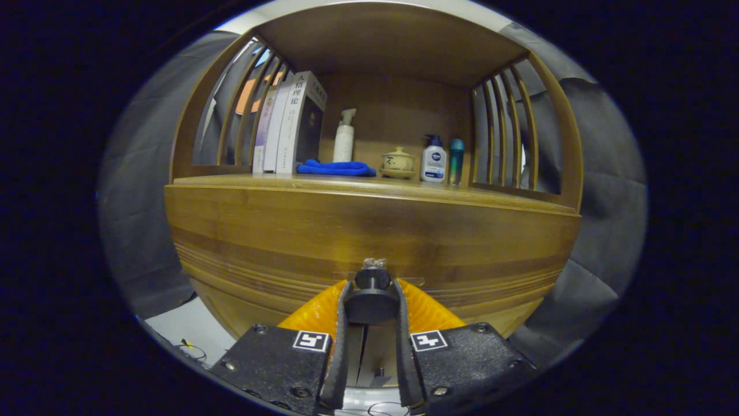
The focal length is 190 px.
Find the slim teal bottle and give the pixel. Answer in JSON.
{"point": [456, 156]}
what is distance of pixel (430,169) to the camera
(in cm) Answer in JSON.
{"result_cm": 43}
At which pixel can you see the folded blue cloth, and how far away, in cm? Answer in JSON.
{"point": [338, 168], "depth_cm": 33}
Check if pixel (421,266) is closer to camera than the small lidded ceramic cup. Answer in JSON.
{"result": true}
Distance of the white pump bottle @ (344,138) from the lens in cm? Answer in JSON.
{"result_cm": 40}
